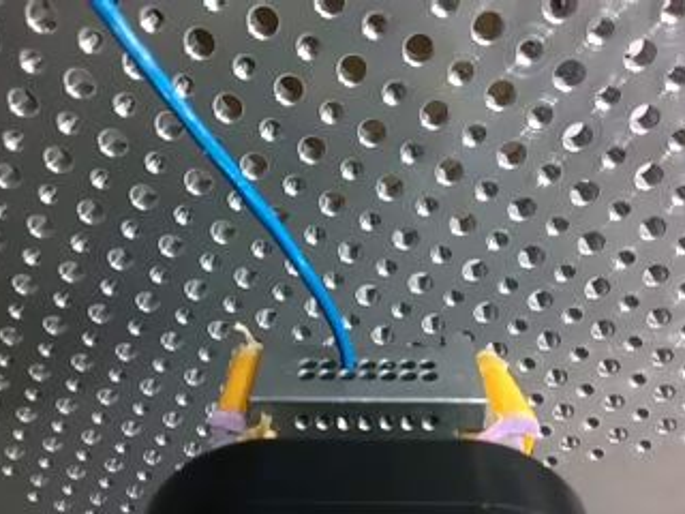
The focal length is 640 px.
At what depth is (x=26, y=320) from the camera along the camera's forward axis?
9.83 inches

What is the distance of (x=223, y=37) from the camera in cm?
18.6

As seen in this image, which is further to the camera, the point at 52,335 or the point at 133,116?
the point at 52,335

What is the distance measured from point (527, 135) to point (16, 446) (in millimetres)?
254

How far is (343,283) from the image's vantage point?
0.767 ft

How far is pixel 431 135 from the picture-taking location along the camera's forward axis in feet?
0.66

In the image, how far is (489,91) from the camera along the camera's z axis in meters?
0.20

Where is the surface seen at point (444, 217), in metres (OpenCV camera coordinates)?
(0.034, -0.013, 0.216)

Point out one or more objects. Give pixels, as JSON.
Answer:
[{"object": "blue cable", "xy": [227, 174]}, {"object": "dark connector block", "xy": [364, 386]}]

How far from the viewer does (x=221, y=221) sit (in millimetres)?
226

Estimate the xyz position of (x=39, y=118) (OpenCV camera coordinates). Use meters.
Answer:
(-0.093, -0.042, 0.203)

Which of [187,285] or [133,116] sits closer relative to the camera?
[133,116]

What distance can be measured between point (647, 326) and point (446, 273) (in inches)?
3.14

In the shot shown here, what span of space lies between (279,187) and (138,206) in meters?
0.05

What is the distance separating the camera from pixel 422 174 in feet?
0.68

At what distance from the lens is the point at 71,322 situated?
0.25 metres

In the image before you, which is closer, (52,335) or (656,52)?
(656,52)

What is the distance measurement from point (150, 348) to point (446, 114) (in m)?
0.14
